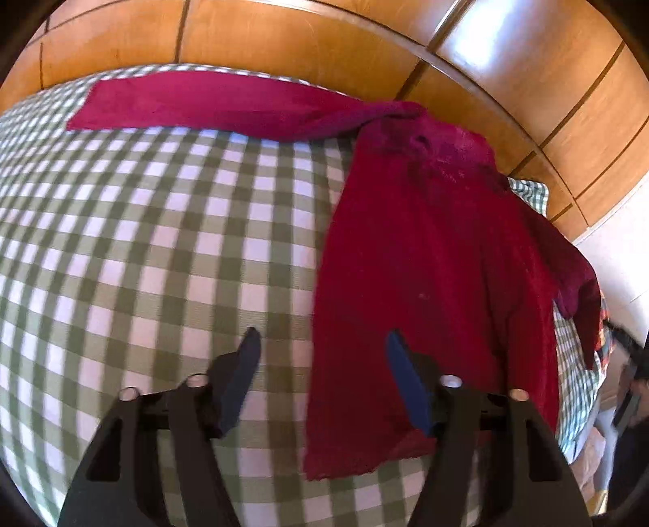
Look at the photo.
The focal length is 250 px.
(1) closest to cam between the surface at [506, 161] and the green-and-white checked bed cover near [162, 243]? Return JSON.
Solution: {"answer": "green-and-white checked bed cover near [162, 243]"}
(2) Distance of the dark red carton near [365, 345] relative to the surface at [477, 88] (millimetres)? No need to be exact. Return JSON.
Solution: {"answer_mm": null}
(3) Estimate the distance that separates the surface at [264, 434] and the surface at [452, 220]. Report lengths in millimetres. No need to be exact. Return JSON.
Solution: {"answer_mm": 220}
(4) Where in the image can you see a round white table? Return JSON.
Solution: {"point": null}
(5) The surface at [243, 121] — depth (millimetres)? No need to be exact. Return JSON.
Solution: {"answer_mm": 185}
